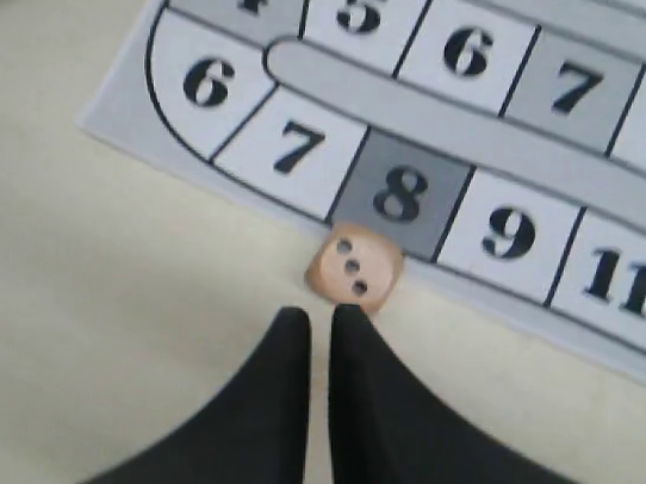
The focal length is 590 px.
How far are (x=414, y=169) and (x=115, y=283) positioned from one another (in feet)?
0.42

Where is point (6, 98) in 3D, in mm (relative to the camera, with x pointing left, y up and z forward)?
(131, 59, 238)

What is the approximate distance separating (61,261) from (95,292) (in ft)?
0.06

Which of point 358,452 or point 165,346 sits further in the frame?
point 165,346

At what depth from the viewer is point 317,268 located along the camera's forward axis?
0.21m

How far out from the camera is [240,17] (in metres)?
0.24

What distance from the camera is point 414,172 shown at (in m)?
0.24

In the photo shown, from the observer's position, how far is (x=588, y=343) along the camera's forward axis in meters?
0.24

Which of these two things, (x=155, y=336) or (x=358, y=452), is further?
(x=155, y=336)

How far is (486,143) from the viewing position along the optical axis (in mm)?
243

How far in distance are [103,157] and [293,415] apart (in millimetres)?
190

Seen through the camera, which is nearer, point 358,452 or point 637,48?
point 358,452

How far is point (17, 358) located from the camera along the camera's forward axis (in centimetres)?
22.9

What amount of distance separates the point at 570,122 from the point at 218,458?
0.23 m

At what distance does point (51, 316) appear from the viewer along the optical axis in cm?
23.1

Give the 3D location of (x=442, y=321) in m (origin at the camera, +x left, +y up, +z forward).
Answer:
(-0.047, -0.031, 0.236)

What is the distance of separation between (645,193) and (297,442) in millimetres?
221

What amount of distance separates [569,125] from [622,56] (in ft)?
0.13

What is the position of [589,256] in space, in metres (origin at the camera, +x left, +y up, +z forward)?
(-0.106, -0.006, 0.240)

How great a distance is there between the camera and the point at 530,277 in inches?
9.38

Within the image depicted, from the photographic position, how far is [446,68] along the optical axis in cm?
24.6
